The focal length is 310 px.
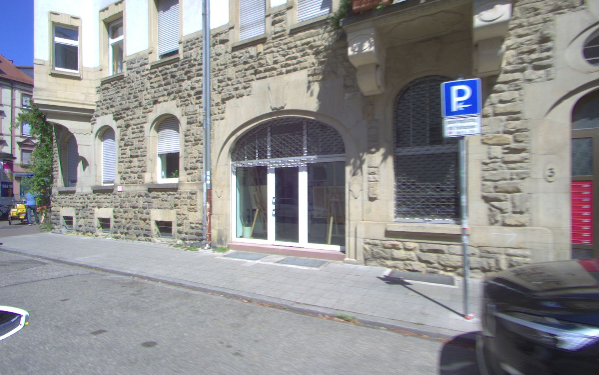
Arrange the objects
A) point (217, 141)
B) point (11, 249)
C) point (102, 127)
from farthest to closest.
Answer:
1. point (102, 127)
2. point (11, 249)
3. point (217, 141)

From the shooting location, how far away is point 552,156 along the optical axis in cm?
498

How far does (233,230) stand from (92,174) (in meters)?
6.76

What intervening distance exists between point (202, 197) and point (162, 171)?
2.37 meters

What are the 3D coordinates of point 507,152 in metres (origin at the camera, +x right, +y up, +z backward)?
(3.56, 0.67, -5.26)

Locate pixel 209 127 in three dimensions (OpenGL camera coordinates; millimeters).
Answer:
(-2489, 1742, -8451)

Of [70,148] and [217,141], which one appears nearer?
[217,141]

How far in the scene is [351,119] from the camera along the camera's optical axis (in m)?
6.59

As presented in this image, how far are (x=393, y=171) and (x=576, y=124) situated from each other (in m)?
2.97

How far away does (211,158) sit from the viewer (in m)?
8.50

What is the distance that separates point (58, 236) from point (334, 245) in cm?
1020

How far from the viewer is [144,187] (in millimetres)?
9890

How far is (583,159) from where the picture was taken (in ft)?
16.4

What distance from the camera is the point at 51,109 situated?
10.8 metres

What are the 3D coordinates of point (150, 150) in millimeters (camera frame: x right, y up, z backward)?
(-4791, 1332, -9846)

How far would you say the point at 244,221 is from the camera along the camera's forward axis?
31.0 feet

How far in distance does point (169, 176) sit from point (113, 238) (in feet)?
9.11

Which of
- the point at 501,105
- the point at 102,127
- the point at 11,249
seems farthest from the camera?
the point at 102,127

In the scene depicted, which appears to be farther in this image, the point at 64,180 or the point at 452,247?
the point at 64,180

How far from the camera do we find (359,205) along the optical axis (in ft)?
21.3

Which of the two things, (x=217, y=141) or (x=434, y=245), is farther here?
(x=217, y=141)

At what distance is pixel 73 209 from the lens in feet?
39.3

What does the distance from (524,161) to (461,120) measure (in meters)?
2.19
